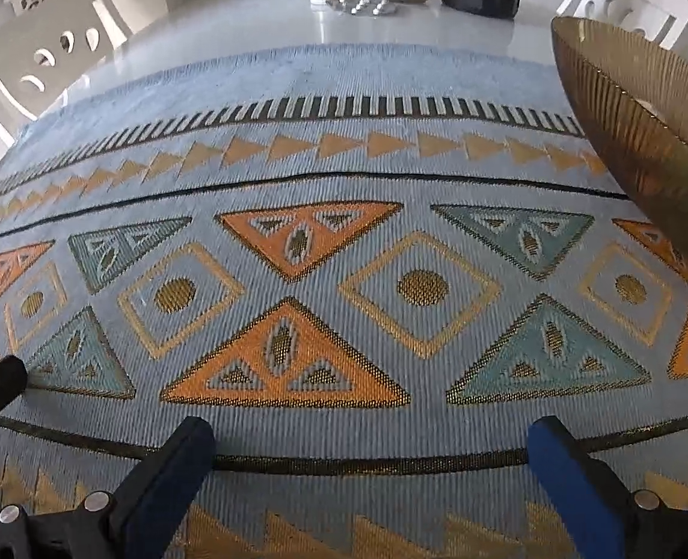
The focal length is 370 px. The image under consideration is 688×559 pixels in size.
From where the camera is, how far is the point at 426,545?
0.086 metres

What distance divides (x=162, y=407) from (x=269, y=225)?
0.288 feet

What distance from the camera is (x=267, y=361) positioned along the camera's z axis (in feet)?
0.405

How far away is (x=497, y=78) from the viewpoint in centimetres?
24.5

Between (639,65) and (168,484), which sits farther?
(639,65)

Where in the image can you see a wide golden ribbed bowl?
(684,169)

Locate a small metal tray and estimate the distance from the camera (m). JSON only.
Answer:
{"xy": [365, 5], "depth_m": 0.385}

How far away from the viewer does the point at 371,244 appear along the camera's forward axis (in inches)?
5.92

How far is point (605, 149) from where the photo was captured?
134mm

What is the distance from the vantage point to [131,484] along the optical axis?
66 mm

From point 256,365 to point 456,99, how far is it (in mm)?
207

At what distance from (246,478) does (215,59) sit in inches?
13.67

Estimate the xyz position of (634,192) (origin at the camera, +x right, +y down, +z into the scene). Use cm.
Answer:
(13.1, -4.4, 12.8)

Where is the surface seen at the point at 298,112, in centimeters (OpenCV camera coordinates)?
(-3.0, -10.5, 21.6)

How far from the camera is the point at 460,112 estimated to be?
0.209 meters

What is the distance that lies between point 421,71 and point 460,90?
0.128 feet

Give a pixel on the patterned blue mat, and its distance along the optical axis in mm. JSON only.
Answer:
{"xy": [365, 261], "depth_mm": 146}

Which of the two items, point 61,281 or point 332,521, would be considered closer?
point 332,521

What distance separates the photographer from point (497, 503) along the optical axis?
0.298ft
